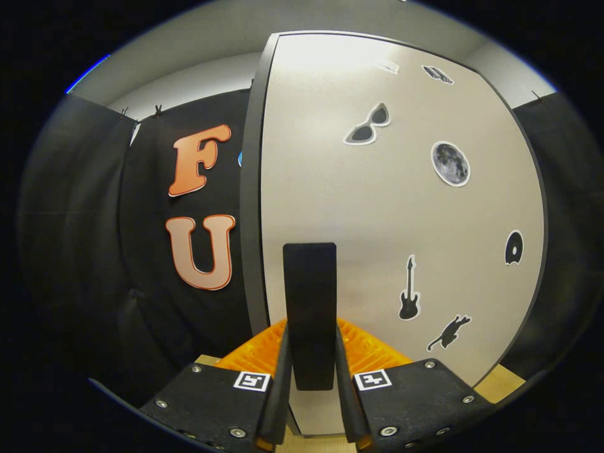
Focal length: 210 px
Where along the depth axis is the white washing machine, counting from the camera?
The camera can't see the white washing machine from here.
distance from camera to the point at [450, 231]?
13.7cm.
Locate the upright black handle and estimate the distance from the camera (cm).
[309, 308], 11.0cm
